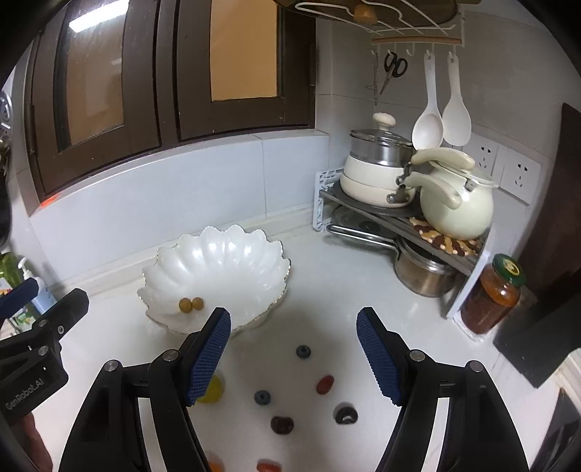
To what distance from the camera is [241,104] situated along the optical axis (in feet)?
1.431

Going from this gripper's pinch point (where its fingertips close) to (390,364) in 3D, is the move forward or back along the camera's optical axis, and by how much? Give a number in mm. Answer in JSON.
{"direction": "back", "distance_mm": 59}

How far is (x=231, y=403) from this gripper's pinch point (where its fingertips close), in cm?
23.3

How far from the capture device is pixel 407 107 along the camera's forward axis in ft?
1.188

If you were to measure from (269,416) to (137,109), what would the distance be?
61.0 centimetres

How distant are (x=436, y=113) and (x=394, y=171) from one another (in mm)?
159

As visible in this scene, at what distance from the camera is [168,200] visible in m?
0.414

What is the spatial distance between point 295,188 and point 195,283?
33.6 centimetres

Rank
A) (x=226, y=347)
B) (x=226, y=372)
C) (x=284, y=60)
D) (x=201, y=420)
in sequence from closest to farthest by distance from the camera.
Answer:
(x=201, y=420) → (x=226, y=372) → (x=226, y=347) → (x=284, y=60)

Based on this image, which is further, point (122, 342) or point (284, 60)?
point (284, 60)

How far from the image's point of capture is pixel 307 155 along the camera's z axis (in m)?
0.527

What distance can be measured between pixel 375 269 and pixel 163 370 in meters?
0.480

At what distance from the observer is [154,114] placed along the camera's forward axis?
34.8cm

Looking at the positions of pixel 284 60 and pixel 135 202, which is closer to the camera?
pixel 135 202

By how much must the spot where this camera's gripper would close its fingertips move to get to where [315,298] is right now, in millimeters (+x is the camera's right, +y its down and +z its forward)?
(39, 56, 286)

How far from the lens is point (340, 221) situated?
54.9 centimetres

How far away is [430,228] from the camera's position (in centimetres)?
37.1

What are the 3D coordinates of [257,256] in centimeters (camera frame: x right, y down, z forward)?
(-7.6, 1.5, 46.3)

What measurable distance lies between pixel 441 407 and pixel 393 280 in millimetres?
288

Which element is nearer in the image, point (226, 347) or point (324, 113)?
point (226, 347)

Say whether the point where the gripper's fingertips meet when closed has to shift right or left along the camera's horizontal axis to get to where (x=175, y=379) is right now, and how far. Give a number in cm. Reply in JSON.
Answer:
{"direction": "left", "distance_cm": 4.3}

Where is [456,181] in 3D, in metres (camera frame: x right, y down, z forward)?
(0.272, -0.114, 0.288)

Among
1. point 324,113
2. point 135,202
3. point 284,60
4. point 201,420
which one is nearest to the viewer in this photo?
point 201,420

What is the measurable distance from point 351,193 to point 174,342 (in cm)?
45.1

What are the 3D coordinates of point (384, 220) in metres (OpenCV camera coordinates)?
(0.174, -0.055, 0.402)

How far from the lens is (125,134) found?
1.098 feet

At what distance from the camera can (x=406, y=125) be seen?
0.387 meters
